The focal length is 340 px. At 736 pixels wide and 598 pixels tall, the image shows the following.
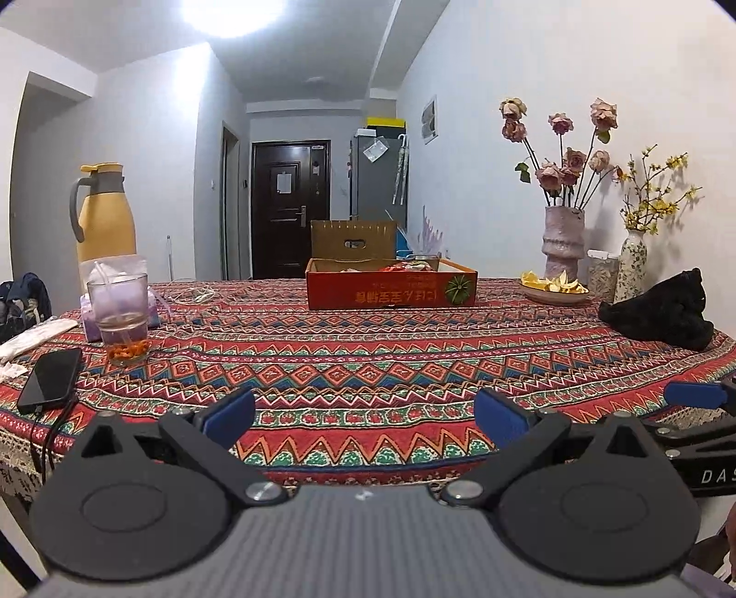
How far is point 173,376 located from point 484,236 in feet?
5.40

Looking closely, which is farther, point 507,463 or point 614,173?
point 614,173

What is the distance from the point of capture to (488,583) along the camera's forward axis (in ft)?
0.11

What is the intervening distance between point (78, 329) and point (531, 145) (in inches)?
59.98

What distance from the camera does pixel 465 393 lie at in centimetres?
31.5

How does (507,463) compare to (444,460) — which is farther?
(444,460)

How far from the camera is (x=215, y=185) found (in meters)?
3.20

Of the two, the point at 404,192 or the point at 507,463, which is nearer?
the point at 507,463

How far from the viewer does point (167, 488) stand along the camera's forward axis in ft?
0.17

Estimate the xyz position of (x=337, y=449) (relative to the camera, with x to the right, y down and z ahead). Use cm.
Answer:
(-2.0, 10.3, 23.2)

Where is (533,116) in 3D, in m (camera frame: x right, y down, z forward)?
(0.662, -0.750, 1.087)

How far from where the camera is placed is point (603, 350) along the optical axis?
40.6cm

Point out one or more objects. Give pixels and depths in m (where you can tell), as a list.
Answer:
- red cardboard box (391, 291): 0.624 m
- phone (50, 380)
- tissue pack (153, 313)
- black cloth (662, 313)
- yellow jug (103, 216): 0.498 m

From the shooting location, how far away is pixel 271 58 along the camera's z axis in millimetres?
2871

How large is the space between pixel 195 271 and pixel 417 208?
6.727 ft

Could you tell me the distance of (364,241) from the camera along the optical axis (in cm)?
153.0

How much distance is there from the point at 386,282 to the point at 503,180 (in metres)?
1.14

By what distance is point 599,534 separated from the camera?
3.8 cm
